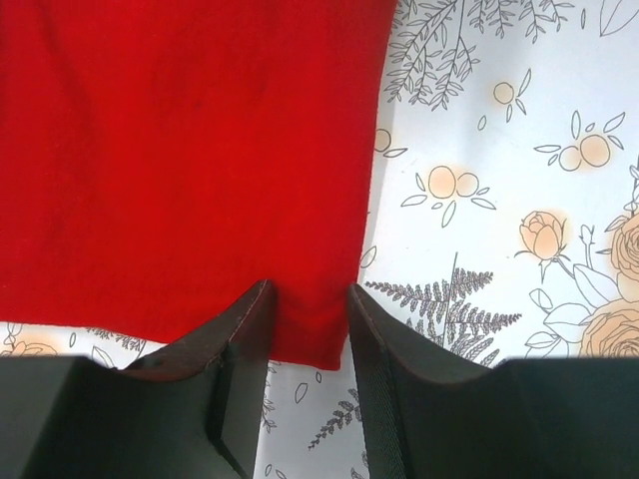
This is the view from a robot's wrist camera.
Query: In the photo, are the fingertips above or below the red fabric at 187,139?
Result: Below
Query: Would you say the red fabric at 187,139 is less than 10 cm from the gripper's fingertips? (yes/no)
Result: Yes
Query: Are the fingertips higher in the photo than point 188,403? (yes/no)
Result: Yes
